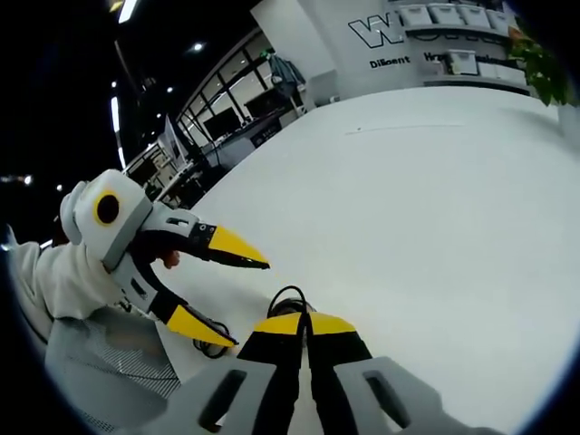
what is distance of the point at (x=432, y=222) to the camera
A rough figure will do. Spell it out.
one hundred fifty-seven millimetres

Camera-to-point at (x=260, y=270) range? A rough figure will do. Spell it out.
two hundred nineteen millimetres

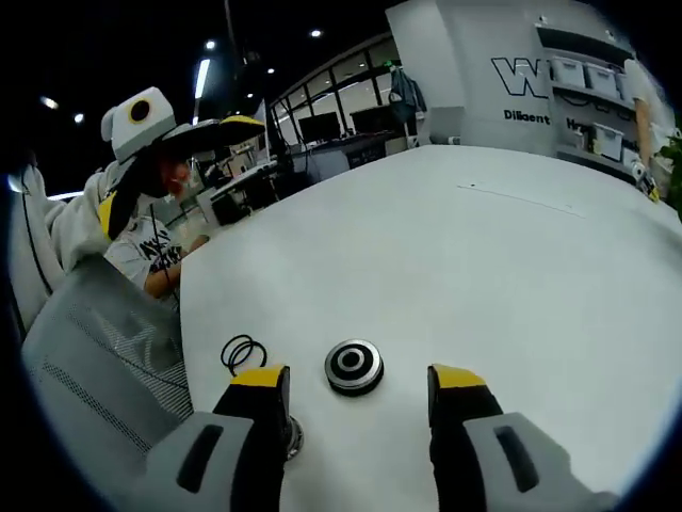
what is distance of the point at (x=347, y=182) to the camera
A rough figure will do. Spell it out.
six hundred twenty-four millimetres

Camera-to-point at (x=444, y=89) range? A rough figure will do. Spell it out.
one thousand six hundred ninety millimetres

